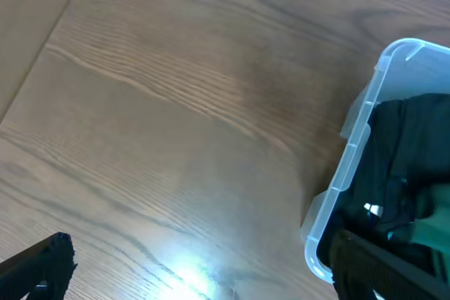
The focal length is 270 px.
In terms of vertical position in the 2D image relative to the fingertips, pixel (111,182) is further up.
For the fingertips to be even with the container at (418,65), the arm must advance 26.2 cm.
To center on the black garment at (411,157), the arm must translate right.
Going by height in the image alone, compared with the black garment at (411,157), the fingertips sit lower.
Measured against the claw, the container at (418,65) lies right.
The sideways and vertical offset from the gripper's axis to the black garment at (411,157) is 24.9 cm right and 7.0 cm down.
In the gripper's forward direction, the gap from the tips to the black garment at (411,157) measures 20.4 cm.
